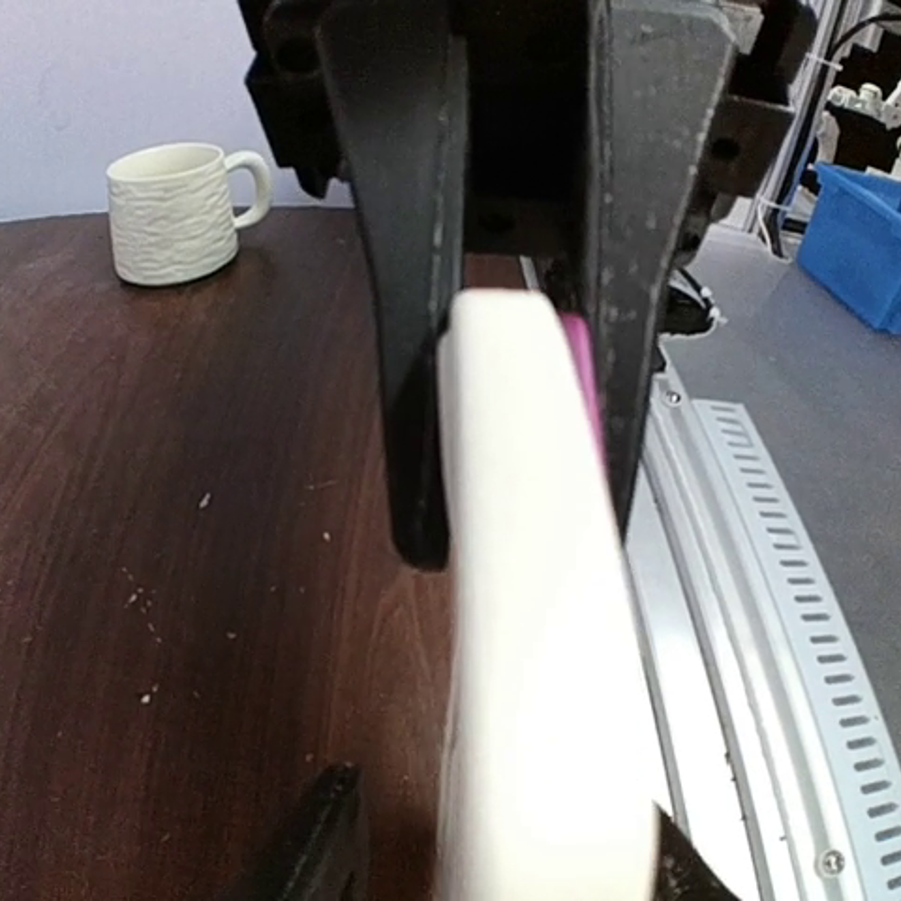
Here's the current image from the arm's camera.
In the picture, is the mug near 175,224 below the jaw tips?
No.

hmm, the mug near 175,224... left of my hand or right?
Left.

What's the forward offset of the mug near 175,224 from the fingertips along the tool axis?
14.2 in.

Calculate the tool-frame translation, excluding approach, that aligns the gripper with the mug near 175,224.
Left 8.4 in and up 3.3 in.

